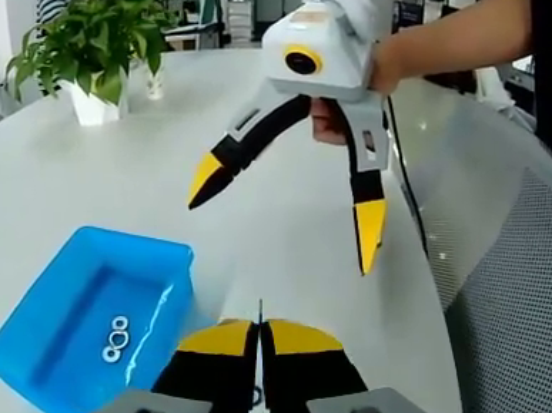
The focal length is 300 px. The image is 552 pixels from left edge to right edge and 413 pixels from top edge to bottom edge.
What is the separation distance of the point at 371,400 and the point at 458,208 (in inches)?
13.06

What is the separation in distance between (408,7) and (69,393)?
6.490 m

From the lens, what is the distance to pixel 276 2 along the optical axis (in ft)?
16.995

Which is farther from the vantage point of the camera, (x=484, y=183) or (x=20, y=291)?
(x=484, y=183)

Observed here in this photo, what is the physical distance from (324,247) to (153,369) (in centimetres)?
20.6

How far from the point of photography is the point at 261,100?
0.234 metres

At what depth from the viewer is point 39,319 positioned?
179 mm

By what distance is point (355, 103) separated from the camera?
0.703 ft

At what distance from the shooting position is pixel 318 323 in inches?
9.41

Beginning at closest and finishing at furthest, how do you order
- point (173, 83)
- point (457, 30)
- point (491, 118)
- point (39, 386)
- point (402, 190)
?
point (39, 386) → point (457, 30) → point (491, 118) → point (402, 190) → point (173, 83)

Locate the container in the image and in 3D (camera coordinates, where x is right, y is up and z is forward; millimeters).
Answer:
[39,333], at (-193, -112, 176)

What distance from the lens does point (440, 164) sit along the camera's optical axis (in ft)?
1.213

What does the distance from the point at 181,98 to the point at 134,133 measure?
9.39 inches

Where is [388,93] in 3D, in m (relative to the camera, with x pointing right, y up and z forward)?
(0.100, 0.097, 0.236)

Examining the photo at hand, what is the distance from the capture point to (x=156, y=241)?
0.237 m

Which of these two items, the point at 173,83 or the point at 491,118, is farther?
the point at 173,83

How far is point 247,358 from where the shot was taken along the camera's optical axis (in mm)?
86

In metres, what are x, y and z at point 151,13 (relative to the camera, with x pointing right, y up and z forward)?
(-0.260, 0.409, 0.504)
